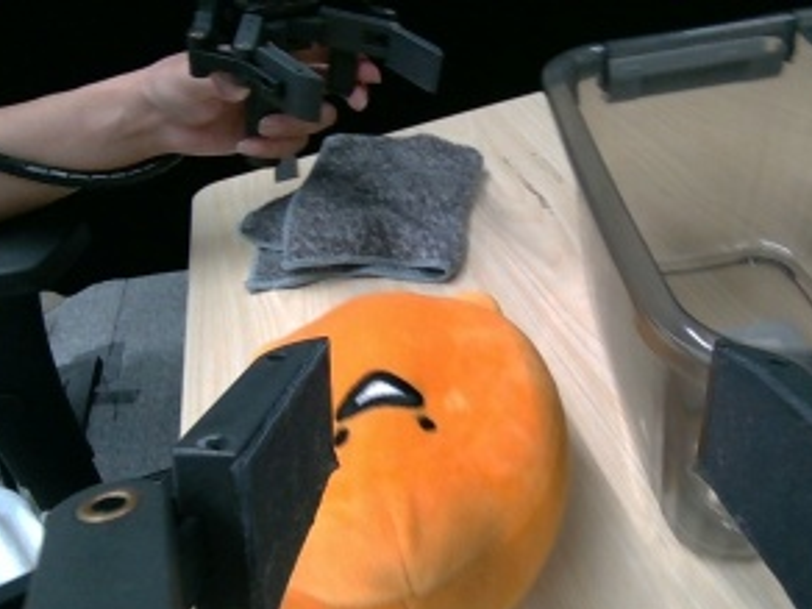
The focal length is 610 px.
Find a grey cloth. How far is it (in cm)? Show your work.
Pixel: (371, 221)
Endpoints: (248, 215), (470, 204)
Apparent size = sqrt((470 - 248)**2 + (215 - 204)**2) = 222 px
Real size ~ 16.0 cm
Distance = focal length * real size / apparent size = 610 * 16.0 / 222 = 44.0 cm
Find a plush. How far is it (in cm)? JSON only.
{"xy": [435, 526], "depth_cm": 16.1}
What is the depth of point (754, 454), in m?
0.086
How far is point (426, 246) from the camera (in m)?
0.389
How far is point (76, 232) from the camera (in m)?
0.424
